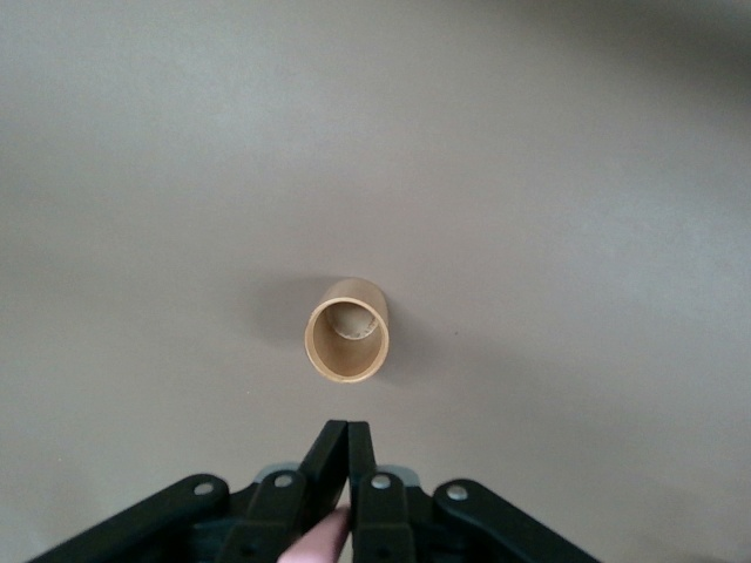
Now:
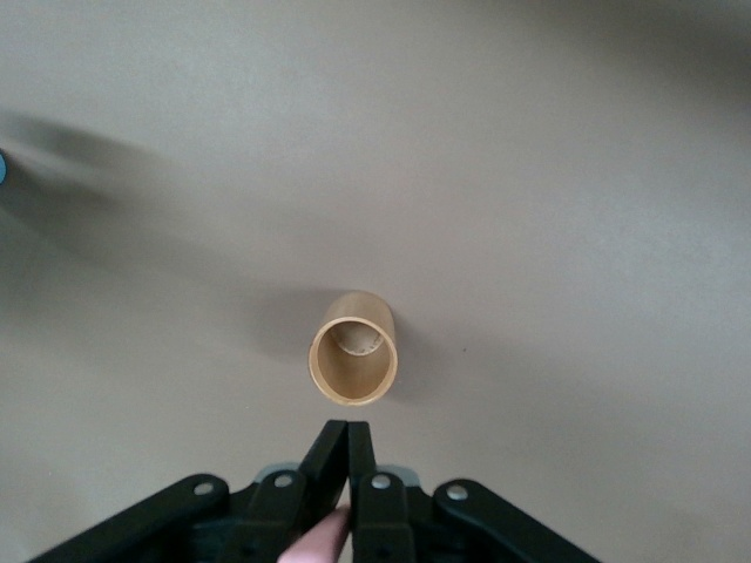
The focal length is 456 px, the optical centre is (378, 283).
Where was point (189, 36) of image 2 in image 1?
[187, 37]
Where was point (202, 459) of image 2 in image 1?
[204, 448]
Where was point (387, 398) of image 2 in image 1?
[381, 377]
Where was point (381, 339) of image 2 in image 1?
[376, 323]
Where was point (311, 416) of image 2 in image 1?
[309, 400]
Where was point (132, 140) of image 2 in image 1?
[134, 136]
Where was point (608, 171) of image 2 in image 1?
[589, 158]
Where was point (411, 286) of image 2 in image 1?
[403, 272]
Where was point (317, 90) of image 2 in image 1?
[309, 86]
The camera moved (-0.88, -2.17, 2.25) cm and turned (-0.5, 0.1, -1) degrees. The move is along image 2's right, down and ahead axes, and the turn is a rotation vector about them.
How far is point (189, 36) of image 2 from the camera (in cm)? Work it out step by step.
Same point in image 1: (187, 37)
Lens distortion: small
With the camera's turn undone = (187, 37) rotated by (0.5, -0.1, 1) degrees = (190, 28)
Shift in y = 28 − 36 = -8 px, too small to triangulate
Depth ≈ 47.2 cm
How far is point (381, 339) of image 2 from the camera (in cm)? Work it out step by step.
Same point in image 1: (376, 323)
Lens distortion: small
With the camera's turn undone = (376, 323) rotated by (0.5, -0.1, 1) degrees = (375, 319)
Shift in y = 319 − 339 = -20 px
Pixels from centre = 319 − 283 = 36 px
Depth = (focal length × move down − pixels from centre × move ahead) ÷ shift = (456 × (-2.17) − 36 × 2.25) ÷ (-20) = (-989.52 − 81) ÷ (-20) = -1070.52 ÷ (-20) = 53.5 cm
